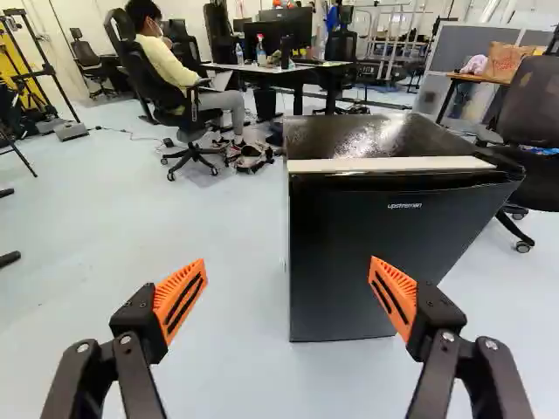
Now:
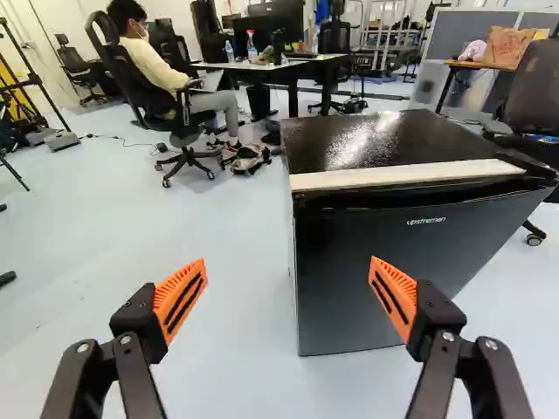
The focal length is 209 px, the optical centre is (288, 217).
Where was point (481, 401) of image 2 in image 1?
on the gripper
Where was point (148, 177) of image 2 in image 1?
[154, 170]
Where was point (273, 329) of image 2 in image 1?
[267, 316]
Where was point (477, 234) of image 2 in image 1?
[452, 222]
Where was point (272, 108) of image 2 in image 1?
[278, 111]
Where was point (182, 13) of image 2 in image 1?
[196, 15]
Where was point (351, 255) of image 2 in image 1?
[339, 235]
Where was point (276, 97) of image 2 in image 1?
[282, 100]
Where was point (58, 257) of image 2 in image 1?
[63, 241]
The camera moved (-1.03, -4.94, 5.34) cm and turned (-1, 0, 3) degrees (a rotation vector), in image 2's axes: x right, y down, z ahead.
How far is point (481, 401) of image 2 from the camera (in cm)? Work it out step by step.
In image 1: it moves with the camera, so can't triangulate
Estimated depth ≈ 8.8 cm
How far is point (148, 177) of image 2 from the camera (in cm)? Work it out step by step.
In image 1: (154, 170)
Lens distortion: small
Corrected for the turn = (154, 170) rotated by (1, 0, -3) degrees = (151, 173)
Parallax in y = 173 - 177 = -4 px, too small to triangulate
Estimated depth ≈ 203.9 cm
